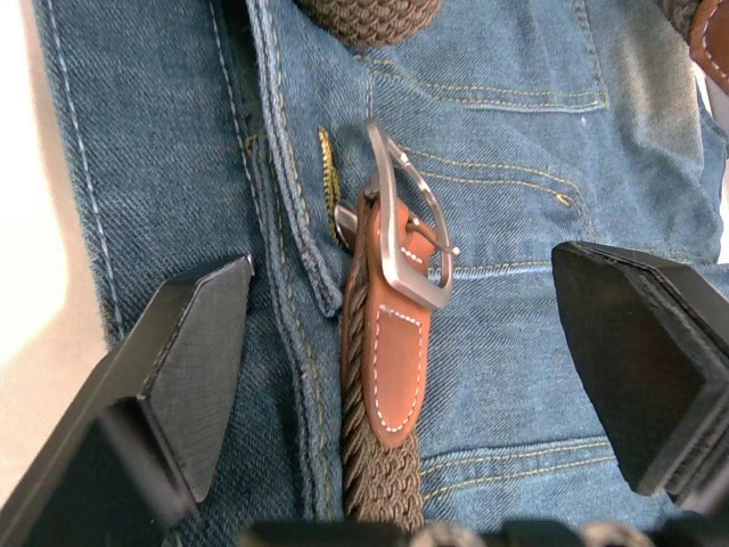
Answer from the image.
1. Which is at less depth: pixel (x=620, y=368) or pixel (x=267, y=197)?
pixel (x=620, y=368)
2. Where along the depth axis is pixel (x=186, y=65), counting from the camera? Measure in cm.
approx. 10.6 cm
3. How far away from the viewer does pixel (x=242, y=131) sit? Measure in cm.
approx. 10.8 cm
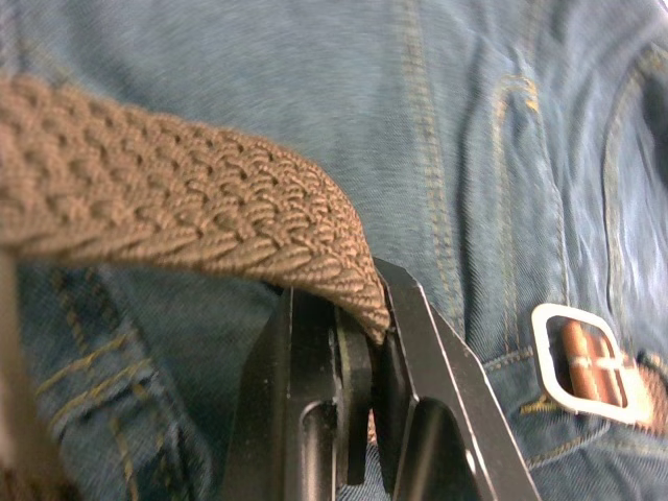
4. Which is at less depth: pixel (x=588, y=376) or pixel (x=507, y=144)?
pixel (x=588, y=376)
5. Where along the depth axis is pixel (x=597, y=189), counting from the camera? Measure in cm.
approx. 25.0 cm
6. How far away from the viewer does pixel (x=499, y=137) sit? Measure in cm.
approx. 19.8 cm
